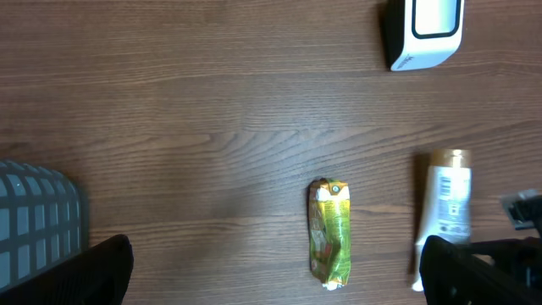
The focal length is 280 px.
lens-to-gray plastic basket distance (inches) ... 11.0
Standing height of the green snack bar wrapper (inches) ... 2.3
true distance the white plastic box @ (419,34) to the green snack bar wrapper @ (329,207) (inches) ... 10.6
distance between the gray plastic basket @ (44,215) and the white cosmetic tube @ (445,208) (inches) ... 19.5
